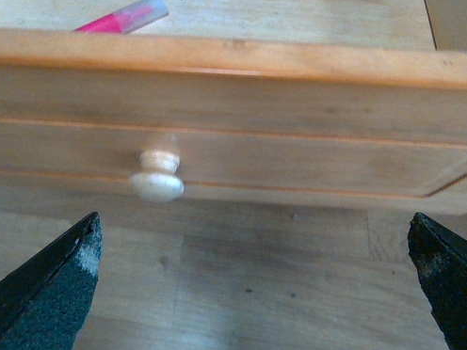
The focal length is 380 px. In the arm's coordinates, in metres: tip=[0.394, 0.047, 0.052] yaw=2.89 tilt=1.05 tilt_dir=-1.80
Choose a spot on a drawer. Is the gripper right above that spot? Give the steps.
Drawer: at (228, 58)
Where the gripper would land: (232, 322)
Gap right in the image ~ -0.005 m
Gap up in the image ~ 0.045 m
Image right, in the arm's axes = (cos(yaw), sin(yaw)) = (cos(2.89), sin(2.89)) = (-0.969, 0.249)
Image up, in the arm's axes = (-sin(yaw), cos(yaw)) = (-0.249, -0.969)
Move = gap right * image right + gap up * image up = -0.005 * (-0.969, 0.249) + 0.045 * (-0.249, -0.969) = (-0.006, -0.045) m
Goal = tip + move = (0.394, 0.047) + (-0.006, -0.045) = (0.388, 0.002) m
Distance to move = sqrt((-0.006)**2 + (-0.045)**2) = 0.045 m
Lined up (within 0.02 m)? 0.045 >= 0.02, so no
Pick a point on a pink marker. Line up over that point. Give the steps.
Pink marker: at (120, 17)
Where the gripper would land: (232, 322)
Gap right in the image ~ -0.076 m
Gap up in the image ~ 0.160 m
Image right, in the arm's axes = (cos(yaw), sin(yaw)) = (cos(2.89), sin(2.89)) = (-0.969, 0.249)
Image up, in the arm's axes = (-sin(yaw), cos(yaw)) = (-0.249, -0.969)
Move = gap right * image right + gap up * image up = -0.076 * (-0.969, 0.249) + 0.160 * (-0.249, -0.969) = (0.034, -0.174) m
Goal = tip + move = (0.394, 0.047) + (0.034, -0.174) = (0.428, -0.127) m
Distance to move = sqrt(0.034**2 + (-0.174)**2) = 0.177 m
Lined up already (within 0.02 m)? 0.177 >= 0.02, so no
